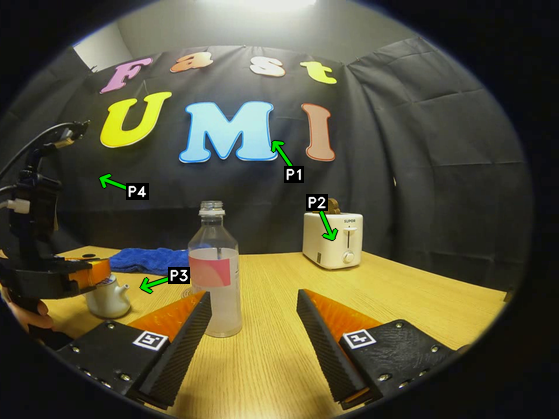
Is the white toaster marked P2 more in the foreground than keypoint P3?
No
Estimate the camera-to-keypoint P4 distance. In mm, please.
504 mm
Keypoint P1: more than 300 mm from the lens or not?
Yes
